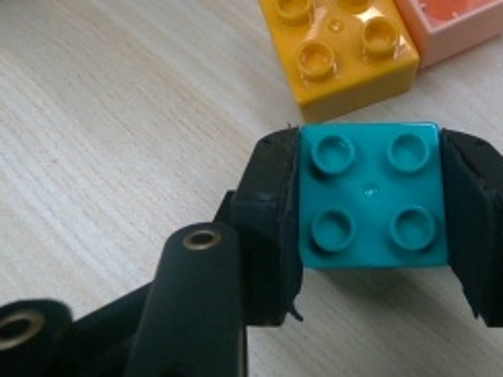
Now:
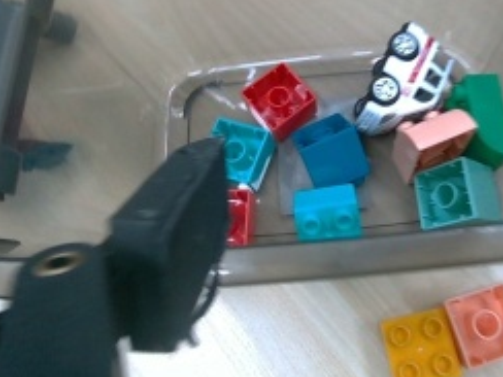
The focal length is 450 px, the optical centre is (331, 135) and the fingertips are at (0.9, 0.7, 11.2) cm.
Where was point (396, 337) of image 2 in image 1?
[287, 9]
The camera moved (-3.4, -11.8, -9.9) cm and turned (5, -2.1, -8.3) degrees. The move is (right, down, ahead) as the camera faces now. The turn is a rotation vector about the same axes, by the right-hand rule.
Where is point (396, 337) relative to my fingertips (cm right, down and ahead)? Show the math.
Match in image 1: (287, 9)
Lens distortion: small
With the camera's turn undone = (287, 9) rotated by (-5, 2.1, 8.3) degrees = (320, 47)
Shift in y = 47 - 337 = -290 px
Pixels from centre = 47 - 135 = -88 px
Depth = (focal length * move down - pixels from centre * move ahead) / shift = (450 * (-11.8) - (-88) * (-9.9)) / (-290) = (-5310 - 871.2) / (-290) = -6181.2 / (-290) = 21.3 cm
Right of the camera = (x - centre x) * depth / focal length = (396 - 331) * 21.3 / 450 = 3.1 cm
Down from the camera = (y - centre y) * depth / focal length = (337 - 135) * 21.3 / 450 = 9.6 cm
From the fingertips = (right, down, depth) - fingertips = (3.1, 9.6, 21.3) - (0.9, 0.7, 11.2) = (2.2, 8.9, 10.1) cm
Would closing now pinch that exact spot? no
